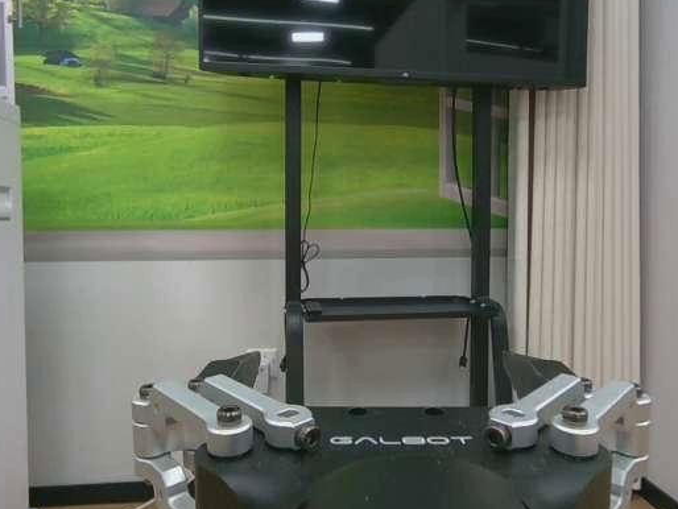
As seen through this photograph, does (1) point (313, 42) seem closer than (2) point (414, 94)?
Yes

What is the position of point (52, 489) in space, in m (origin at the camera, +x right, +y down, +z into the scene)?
(-0.784, 0.645, 1.442)

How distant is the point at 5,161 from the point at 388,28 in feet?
2.902

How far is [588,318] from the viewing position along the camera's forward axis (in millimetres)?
1403

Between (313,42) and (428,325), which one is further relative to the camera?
(428,325)

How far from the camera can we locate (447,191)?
1487mm

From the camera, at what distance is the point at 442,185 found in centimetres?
148.3

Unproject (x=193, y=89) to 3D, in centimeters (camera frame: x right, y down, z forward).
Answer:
(-39.6, -45.0, 140.3)

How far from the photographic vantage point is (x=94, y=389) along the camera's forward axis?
1.443 metres

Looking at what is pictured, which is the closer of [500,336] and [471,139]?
[500,336]

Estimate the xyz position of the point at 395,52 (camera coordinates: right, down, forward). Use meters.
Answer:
(0.132, -0.479, 1.205)

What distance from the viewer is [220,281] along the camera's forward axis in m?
1.452

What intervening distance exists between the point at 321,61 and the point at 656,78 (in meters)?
0.910

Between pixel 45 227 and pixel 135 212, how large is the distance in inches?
9.27

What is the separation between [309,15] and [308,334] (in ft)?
2.751

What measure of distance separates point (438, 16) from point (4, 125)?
3.233ft

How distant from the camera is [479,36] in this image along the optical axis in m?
1.224

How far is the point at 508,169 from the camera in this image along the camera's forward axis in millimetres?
1477

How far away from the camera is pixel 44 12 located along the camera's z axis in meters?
1.355

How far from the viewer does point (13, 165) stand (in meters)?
1.119

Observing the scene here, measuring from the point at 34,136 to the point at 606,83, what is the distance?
153.4 centimetres
